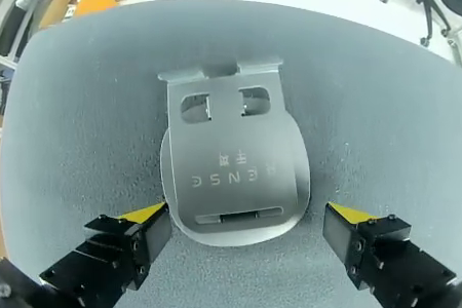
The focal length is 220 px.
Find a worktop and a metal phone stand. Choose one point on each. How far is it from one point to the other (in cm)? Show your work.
Worktop: pixel (63, 146), depth ≈ 12.3 cm
Metal phone stand: pixel (233, 165), depth ≈ 10.1 cm
Offset across the image ≈ 13.7 cm
Depth offset = 12.3 − 10.1 = 2.2 cm
Straight-line distance = √(offset across the image² + depth offset²) = √(13.7² + 2.2²) = 13.9 cm
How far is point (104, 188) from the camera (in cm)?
12.1
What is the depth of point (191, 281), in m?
0.114
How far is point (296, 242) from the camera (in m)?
0.119
